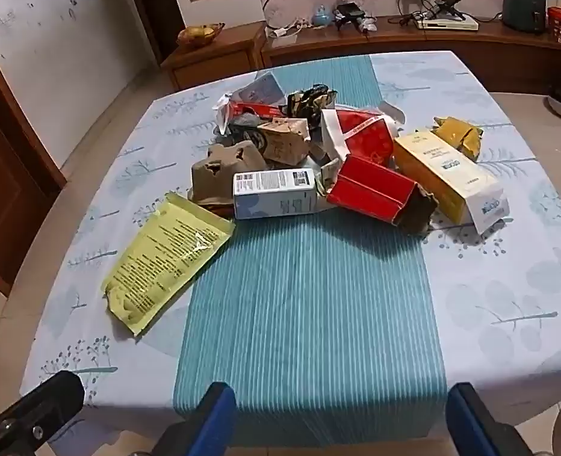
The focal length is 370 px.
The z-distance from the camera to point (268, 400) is 26.7 cm.
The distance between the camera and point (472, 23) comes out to 153.9 cm.
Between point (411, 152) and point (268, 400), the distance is 27.9 cm.
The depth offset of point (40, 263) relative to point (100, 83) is -98.2 cm.
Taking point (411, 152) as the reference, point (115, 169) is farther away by 23.9 cm.
